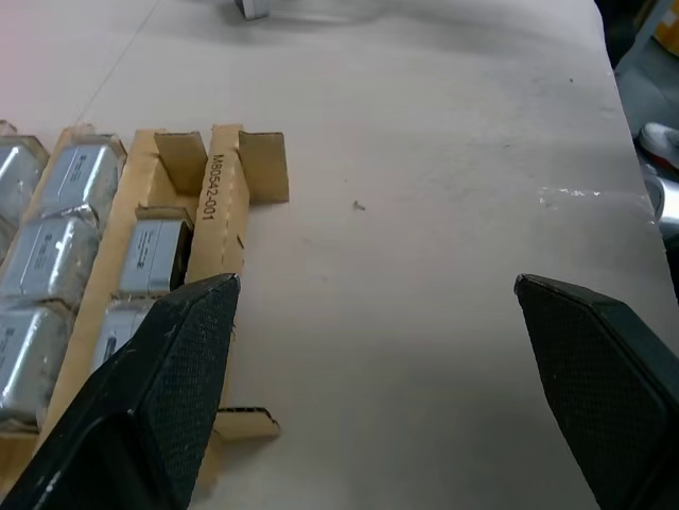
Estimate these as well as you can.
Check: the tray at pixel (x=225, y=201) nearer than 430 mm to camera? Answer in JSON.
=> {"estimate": true}
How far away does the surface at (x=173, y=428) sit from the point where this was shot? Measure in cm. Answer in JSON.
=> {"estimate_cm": 6.4}
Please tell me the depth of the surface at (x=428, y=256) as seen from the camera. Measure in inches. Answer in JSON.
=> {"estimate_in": 8.8}
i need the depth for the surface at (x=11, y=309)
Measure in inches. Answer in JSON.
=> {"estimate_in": 6.2}
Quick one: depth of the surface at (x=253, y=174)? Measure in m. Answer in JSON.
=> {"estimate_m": 0.227}
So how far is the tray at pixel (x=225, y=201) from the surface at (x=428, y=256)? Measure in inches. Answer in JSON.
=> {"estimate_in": 4.2}
